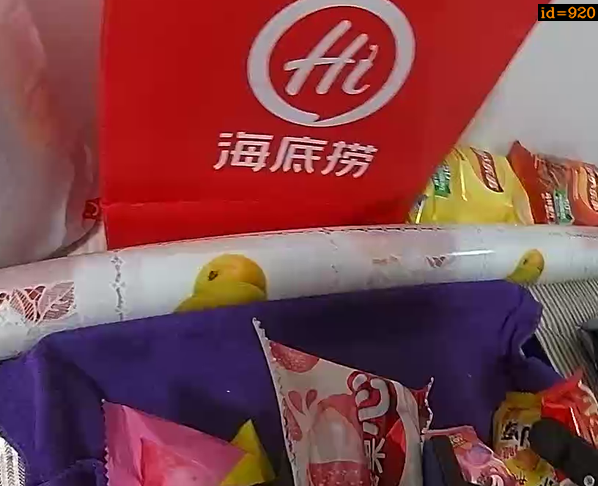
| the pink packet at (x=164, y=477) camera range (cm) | 15.5 |
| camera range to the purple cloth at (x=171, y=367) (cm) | 23.7 |
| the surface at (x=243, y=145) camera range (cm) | 25.1 |
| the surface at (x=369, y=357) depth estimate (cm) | 28.5 |
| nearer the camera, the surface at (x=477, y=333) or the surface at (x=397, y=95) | surface at (x=397, y=95) |
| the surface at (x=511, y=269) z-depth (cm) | 33.0 |
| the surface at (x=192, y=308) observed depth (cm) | 23.8 |
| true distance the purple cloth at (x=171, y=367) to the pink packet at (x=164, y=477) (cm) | 8.7 |
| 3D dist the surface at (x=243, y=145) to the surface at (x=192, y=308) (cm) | 9.4 |
